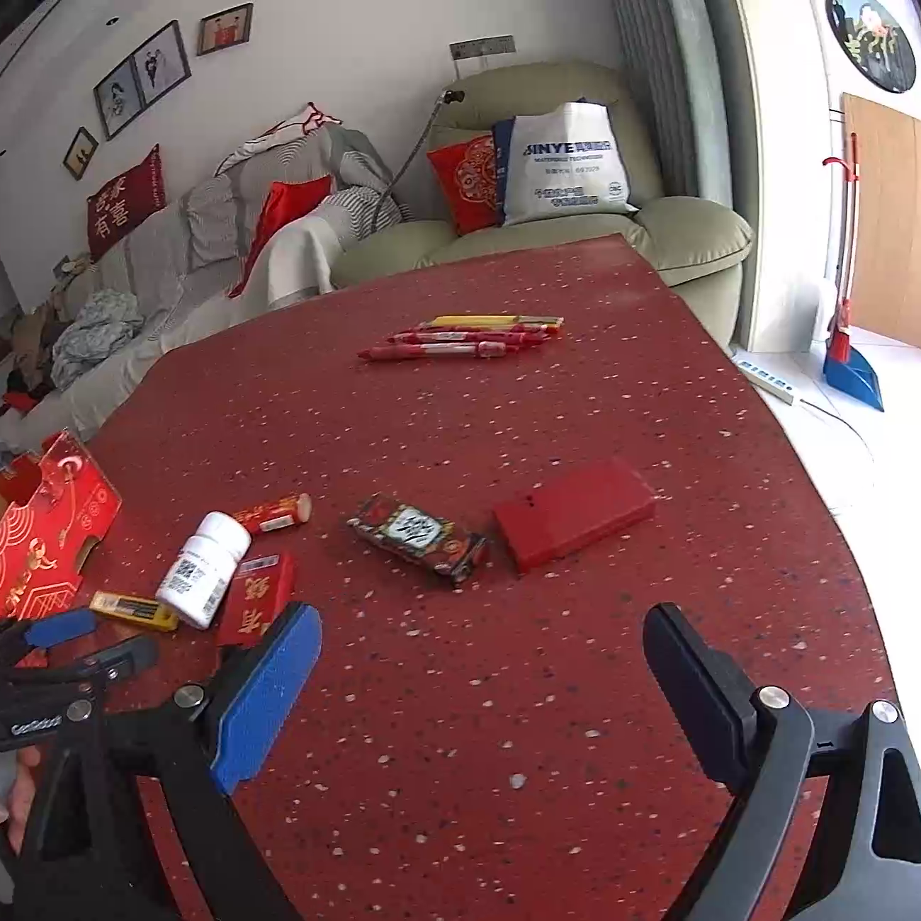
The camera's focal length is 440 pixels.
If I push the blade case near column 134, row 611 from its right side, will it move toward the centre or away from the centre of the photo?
away from the centre
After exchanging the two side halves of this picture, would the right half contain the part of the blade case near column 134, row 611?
yes
